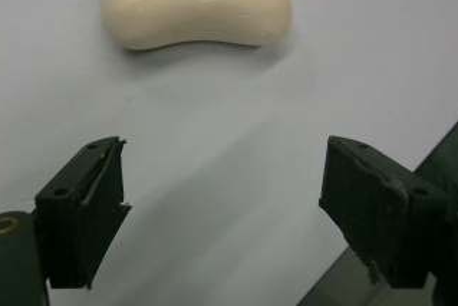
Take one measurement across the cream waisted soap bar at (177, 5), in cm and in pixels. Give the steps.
Real size ≈ 8.8 cm
Endpoints: (101, 5), (289, 5)
Size in the image = 289 - 101 = 188 px
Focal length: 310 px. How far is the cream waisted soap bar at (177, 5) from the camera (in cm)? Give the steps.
Distance = focal length × real size / size in the image = 310 × 8.8 / 188 = 14.5 cm
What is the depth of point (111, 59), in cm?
15.7
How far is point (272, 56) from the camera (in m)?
0.168
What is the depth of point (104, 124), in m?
0.143
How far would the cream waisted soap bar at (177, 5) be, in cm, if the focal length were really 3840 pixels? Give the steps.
Distance = focal length × real size / size in the image = 3840 × 8.8 / 188 = 179.7 cm
